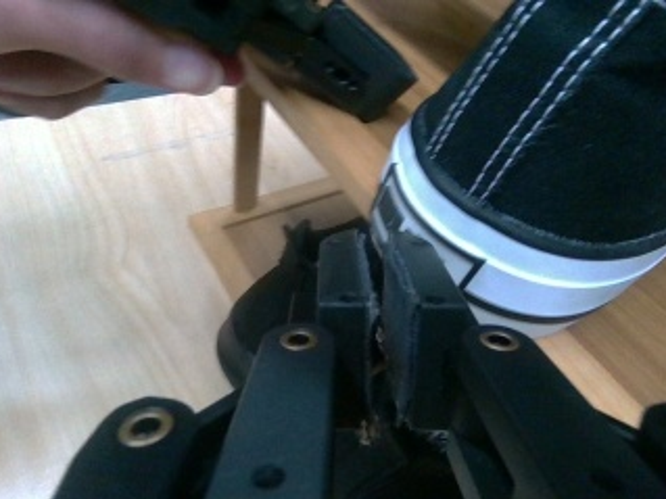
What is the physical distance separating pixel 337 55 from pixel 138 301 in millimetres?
237

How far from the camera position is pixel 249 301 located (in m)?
0.244

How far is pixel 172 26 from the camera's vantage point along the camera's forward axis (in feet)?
0.351

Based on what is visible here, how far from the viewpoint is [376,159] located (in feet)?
0.502

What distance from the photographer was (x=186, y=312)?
31.4 cm

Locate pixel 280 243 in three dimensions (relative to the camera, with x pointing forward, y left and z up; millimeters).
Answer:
(364, 42, 5)

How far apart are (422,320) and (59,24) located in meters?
0.108

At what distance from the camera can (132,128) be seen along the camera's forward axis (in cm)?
42.6

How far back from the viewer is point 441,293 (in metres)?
0.077

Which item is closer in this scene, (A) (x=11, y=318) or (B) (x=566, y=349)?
(B) (x=566, y=349)

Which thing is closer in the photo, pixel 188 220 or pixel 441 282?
pixel 441 282

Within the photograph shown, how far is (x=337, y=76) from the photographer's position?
15.3 cm

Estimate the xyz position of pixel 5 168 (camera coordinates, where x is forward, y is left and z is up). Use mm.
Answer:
(364, 268, 67)

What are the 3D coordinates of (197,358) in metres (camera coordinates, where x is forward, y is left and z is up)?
(0.295, 0.089, -0.071)

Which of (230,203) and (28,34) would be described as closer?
(28,34)

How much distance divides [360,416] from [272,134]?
412 mm

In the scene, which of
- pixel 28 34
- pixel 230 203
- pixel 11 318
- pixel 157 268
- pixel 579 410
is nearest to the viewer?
pixel 579 410

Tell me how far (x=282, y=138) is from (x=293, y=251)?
28.1 cm

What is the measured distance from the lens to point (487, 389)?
62 mm

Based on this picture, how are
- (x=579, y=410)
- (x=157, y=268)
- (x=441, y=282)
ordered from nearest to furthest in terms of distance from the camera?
(x=579, y=410) < (x=441, y=282) < (x=157, y=268)

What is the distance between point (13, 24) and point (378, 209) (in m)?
0.100

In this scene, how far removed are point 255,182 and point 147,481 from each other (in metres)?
0.316

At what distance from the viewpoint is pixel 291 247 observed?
20.3 cm
